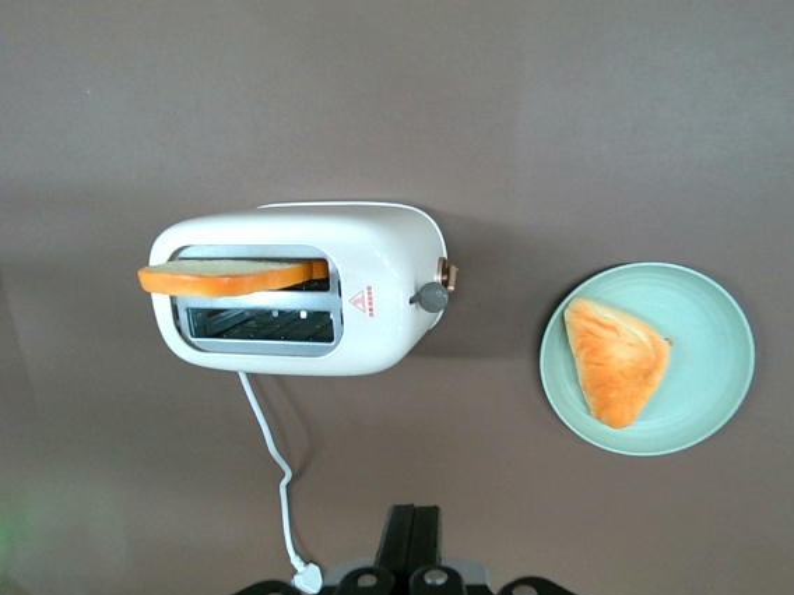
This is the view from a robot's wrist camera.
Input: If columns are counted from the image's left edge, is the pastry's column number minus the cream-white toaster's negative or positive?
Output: positive
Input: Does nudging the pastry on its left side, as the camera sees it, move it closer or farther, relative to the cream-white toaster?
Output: farther
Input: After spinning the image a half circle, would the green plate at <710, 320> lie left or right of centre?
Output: left
